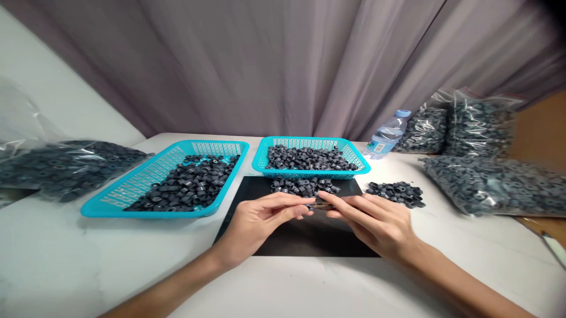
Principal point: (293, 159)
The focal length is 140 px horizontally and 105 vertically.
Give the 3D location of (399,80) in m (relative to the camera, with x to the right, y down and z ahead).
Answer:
(0.290, -0.284, 0.383)

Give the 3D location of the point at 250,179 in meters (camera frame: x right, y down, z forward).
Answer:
(-0.109, 0.067, 0.357)

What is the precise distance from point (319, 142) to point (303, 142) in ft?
0.178

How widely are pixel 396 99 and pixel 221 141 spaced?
1.808ft

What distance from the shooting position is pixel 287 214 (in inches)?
7.29

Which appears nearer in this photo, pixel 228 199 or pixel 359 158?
pixel 228 199

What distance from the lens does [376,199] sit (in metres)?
0.188

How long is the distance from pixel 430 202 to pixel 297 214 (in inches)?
13.47

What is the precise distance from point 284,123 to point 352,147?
26.3cm

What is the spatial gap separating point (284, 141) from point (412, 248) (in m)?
0.402

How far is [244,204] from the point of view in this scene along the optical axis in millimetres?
181

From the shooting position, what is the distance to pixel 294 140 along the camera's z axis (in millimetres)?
462

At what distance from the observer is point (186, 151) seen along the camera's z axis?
1.353 feet

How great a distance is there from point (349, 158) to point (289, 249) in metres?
0.319

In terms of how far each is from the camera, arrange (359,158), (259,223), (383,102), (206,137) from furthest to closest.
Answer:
(206,137) → (383,102) → (359,158) → (259,223)

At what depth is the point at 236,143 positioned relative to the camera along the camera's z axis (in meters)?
0.416

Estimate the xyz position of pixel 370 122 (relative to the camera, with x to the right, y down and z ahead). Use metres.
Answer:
(0.275, -0.174, 0.503)

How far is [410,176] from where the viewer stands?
405 mm

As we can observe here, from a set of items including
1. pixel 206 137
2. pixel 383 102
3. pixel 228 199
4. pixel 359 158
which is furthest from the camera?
pixel 206 137

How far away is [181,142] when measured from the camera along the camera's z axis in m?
0.396

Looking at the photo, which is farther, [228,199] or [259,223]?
[228,199]

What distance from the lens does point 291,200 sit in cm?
18.9

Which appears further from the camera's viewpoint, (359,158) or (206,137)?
(206,137)
